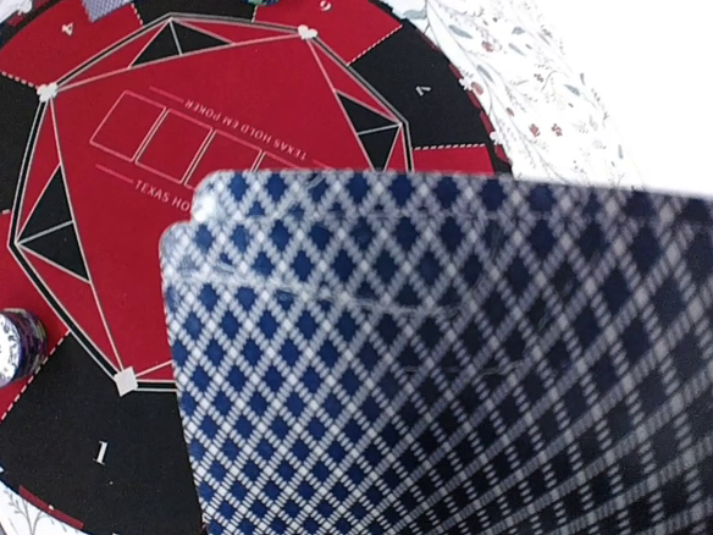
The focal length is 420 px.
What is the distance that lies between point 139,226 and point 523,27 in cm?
47.9

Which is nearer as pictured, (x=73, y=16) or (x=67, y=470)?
(x=67, y=470)

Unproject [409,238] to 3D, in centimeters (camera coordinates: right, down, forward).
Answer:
(0.5, -0.3, 3.7)

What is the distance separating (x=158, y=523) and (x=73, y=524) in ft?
0.174

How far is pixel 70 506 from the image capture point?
6.77 inches

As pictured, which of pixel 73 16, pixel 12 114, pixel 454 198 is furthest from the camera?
pixel 73 16

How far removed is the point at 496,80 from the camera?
37.6cm

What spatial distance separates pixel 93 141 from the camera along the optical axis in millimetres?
225

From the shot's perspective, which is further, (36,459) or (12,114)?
(12,114)

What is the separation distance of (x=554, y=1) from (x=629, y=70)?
14.1 centimetres

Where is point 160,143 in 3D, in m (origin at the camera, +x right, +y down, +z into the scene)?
(-0.127, -0.080, 0.241)

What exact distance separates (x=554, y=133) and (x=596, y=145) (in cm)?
7.7

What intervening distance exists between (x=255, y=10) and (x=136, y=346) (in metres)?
0.272

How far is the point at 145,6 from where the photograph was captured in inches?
10.11

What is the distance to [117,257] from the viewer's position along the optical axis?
217mm

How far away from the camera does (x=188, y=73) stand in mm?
259

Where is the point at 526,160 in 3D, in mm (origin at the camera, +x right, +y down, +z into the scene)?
(161, -100, 361)

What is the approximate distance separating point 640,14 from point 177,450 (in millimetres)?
622

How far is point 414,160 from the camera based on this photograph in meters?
0.308

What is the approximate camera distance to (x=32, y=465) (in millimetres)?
169

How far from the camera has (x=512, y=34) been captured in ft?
1.356

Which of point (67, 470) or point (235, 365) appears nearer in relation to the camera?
point (235, 365)

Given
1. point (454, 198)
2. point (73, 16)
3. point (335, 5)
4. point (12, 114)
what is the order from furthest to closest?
point (335, 5) > point (73, 16) > point (12, 114) > point (454, 198)
